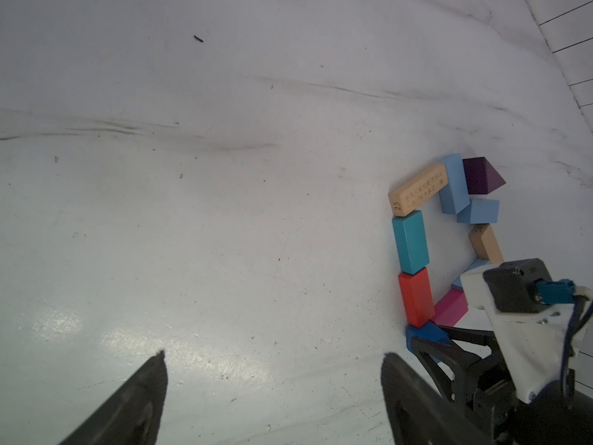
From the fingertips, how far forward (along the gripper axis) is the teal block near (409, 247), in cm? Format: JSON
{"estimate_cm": 16.5}

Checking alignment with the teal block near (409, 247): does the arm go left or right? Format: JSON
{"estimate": "right"}

